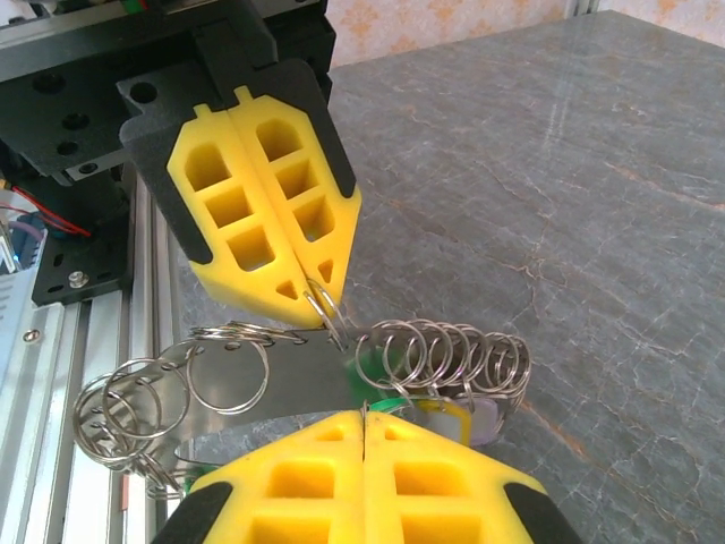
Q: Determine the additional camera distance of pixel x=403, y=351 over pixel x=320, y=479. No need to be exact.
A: roughly 7 centimeters
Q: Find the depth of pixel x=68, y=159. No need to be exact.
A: roughly 13 centimeters
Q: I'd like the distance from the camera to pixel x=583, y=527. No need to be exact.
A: roughly 20 centimeters
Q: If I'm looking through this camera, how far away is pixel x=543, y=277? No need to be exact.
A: roughly 31 centimeters
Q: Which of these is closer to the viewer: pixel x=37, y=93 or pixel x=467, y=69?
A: pixel x=37, y=93
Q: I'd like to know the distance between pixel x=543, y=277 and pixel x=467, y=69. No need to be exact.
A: roughly 38 centimeters
